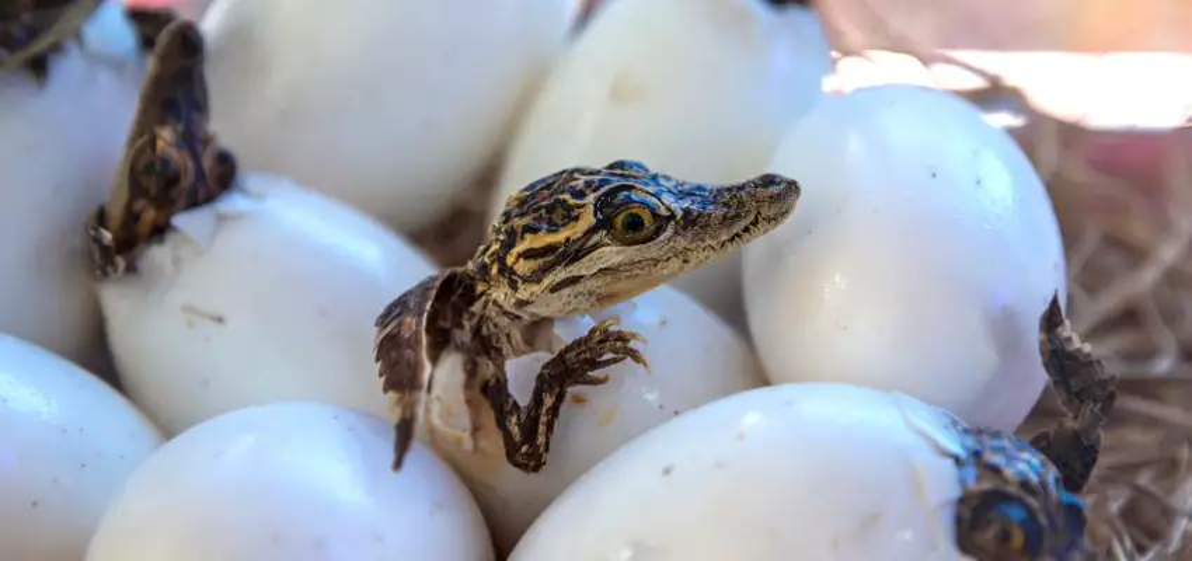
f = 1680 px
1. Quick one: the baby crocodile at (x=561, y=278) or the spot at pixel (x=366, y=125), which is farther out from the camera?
spot at pixel (x=366, y=125)
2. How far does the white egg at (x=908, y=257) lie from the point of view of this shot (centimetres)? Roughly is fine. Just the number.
24
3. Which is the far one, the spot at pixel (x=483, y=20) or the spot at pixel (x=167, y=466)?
spot at pixel (x=483, y=20)
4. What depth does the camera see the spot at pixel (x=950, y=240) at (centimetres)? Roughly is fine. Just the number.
24
